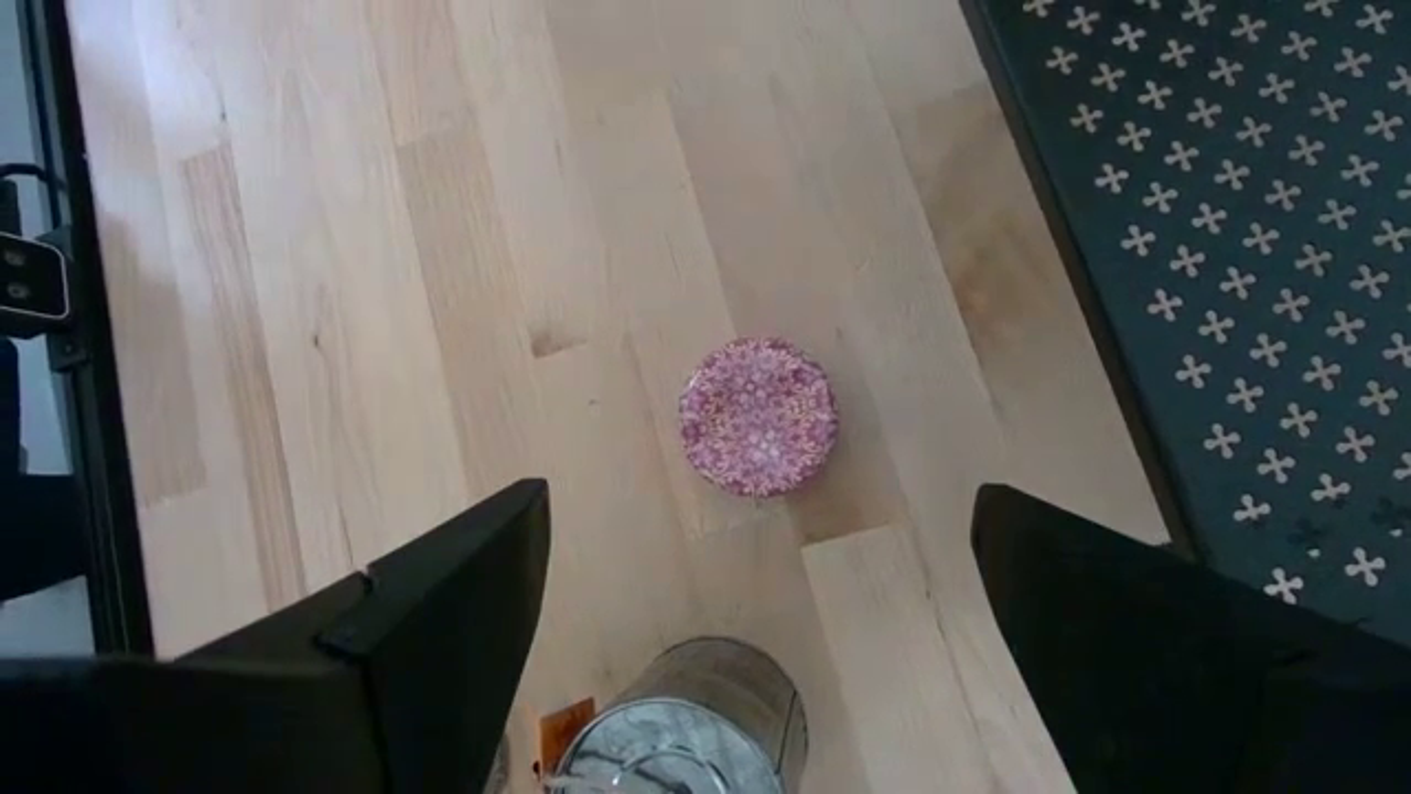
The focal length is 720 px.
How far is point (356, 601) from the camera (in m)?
0.07
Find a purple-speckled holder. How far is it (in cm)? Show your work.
Position in the image: (757, 400)
Edges: (758, 338), (758, 495)
Size in the image = 495 - 338 = 157 px
Actual size ≈ 6.0 cm
Distance from the camera = focal length × actual size / size in the image = 720 × 6.0 / 157 = 27.5 cm
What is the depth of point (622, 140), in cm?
34.1
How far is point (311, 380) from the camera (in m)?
0.36
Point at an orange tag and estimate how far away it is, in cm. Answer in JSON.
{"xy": [561, 726], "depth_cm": 24.0}
